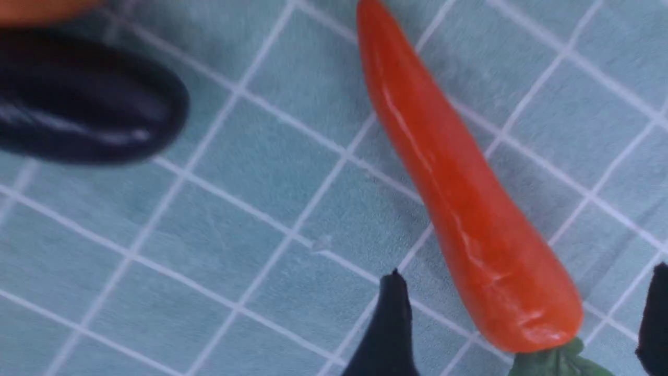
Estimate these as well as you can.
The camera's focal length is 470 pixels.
camera-nearest of the point at (x=530, y=301) and the point at (x=295, y=212): The point at (x=530, y=301)
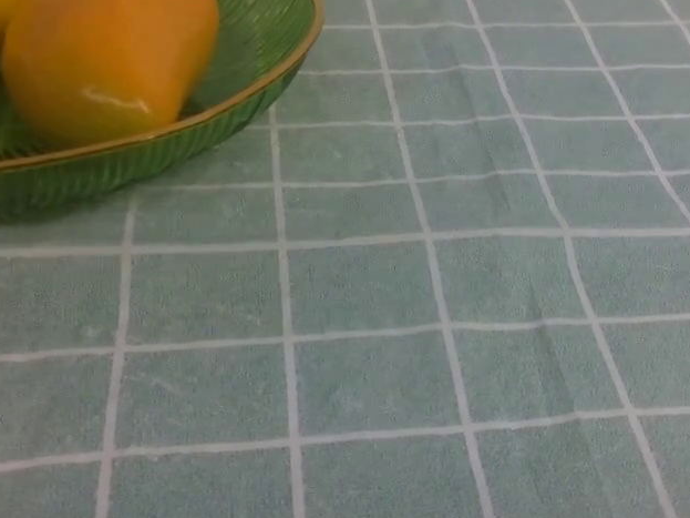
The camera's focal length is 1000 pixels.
camera-nearest of the point at (x=292, y=513) and the point at (x=109, y=359): The point at (x=292, y=513)
